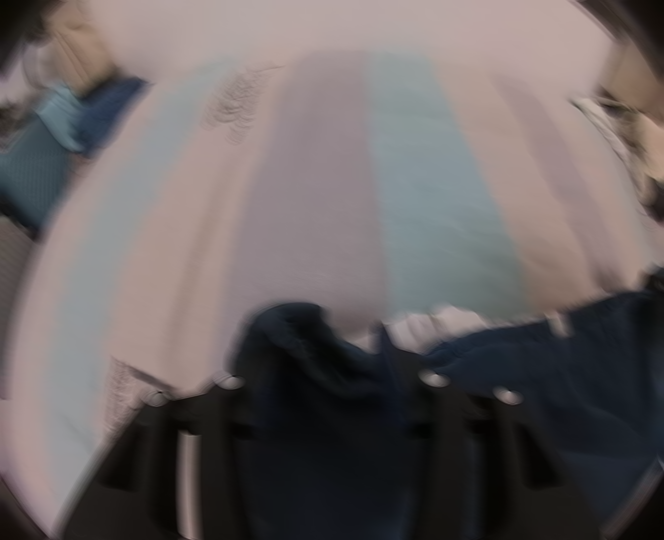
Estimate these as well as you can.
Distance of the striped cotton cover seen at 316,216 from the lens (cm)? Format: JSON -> {"answer_cm": 24.8}
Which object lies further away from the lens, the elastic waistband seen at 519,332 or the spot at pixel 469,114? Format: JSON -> {"answer": "spot at pixel 469,114"}
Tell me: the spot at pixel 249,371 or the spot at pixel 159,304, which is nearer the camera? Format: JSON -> {"answer": "spot at pixel 249,371"}
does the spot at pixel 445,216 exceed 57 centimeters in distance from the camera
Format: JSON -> {"answer": false}
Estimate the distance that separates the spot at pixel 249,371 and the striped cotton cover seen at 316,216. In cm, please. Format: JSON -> {"answer_cm": 18.9}
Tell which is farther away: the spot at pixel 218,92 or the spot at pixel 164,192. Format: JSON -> {"answer": "spot at pixel 218,92"}
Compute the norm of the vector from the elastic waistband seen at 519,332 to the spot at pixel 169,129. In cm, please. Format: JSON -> {"answer_cm": 56.5}
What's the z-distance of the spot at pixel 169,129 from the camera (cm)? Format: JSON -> {"answer_cm": 33.9}
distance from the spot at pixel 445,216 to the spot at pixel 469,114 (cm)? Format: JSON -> {"answer_cm": 24.3}
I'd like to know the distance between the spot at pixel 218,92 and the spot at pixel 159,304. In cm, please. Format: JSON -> {"answer_cm": 41.3}
